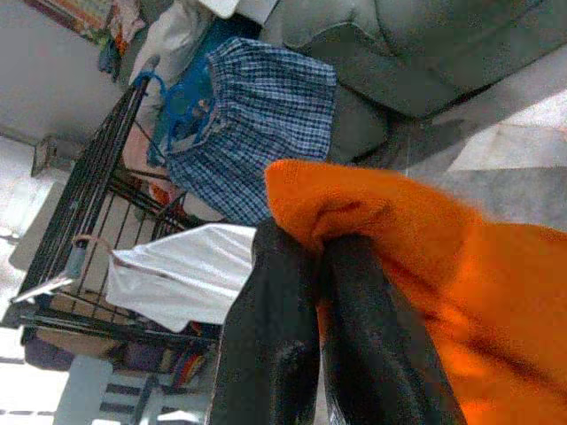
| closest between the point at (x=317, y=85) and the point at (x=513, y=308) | The point at (x=513, y=308) |
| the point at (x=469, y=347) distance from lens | 9 cm |
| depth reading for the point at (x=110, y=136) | 91 cm |
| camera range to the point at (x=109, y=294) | 73 cm |
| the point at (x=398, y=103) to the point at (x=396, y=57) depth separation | 16 cm |
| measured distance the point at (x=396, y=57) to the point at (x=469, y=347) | 94 cm |
